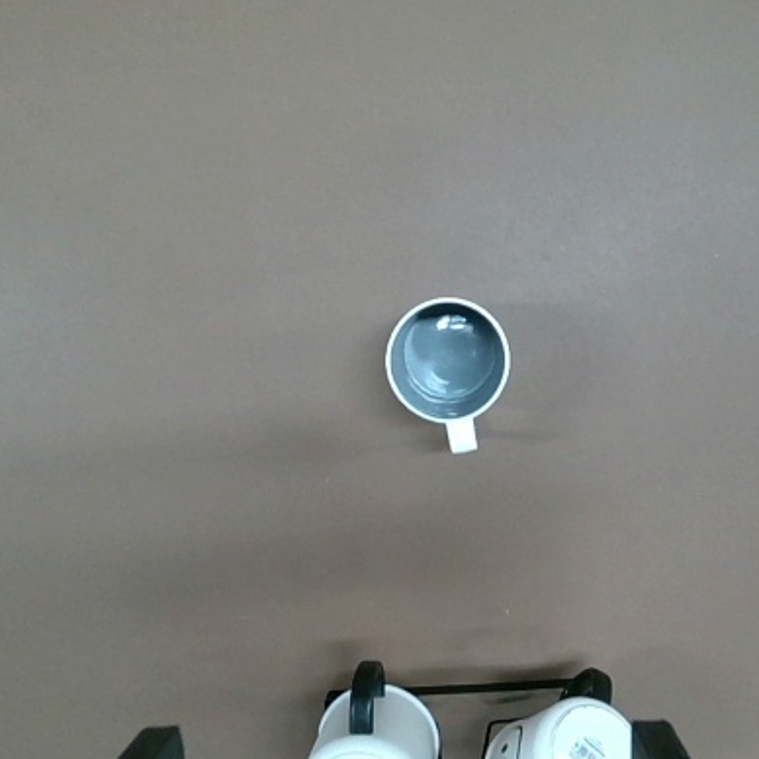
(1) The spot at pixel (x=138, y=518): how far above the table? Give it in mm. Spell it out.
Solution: zero millimetres
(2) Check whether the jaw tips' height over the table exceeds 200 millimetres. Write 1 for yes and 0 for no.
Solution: 1
